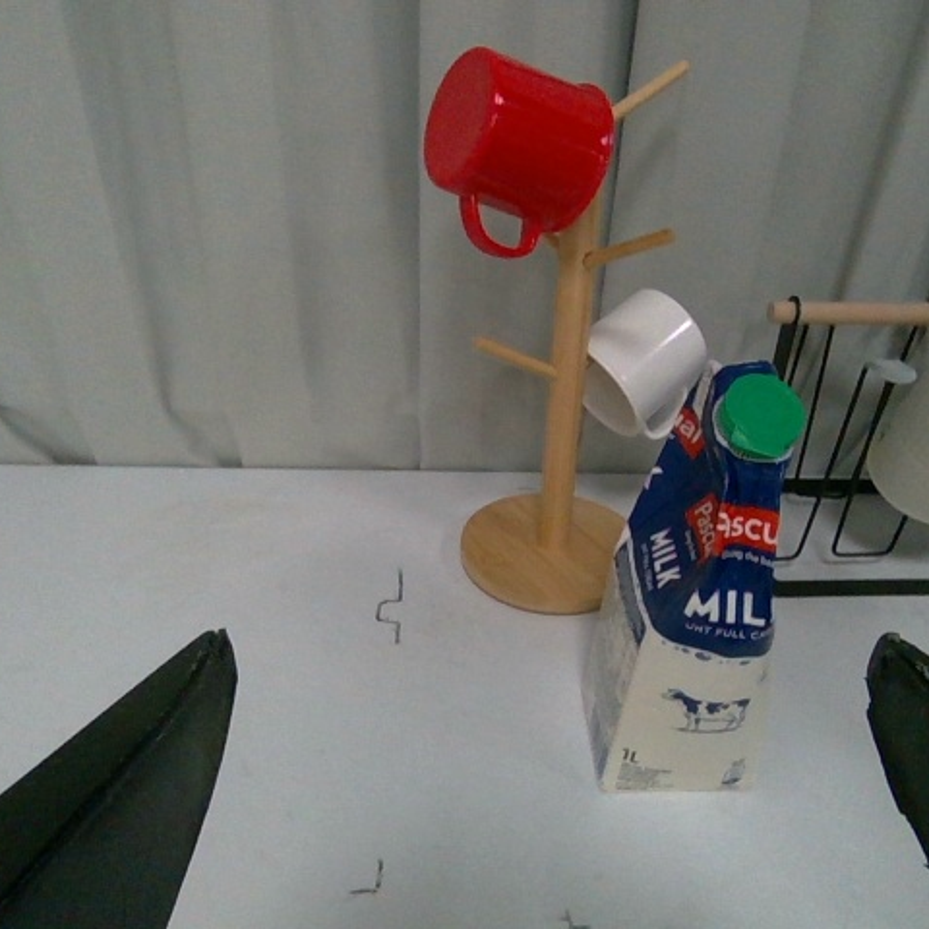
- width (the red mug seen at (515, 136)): 87 mm
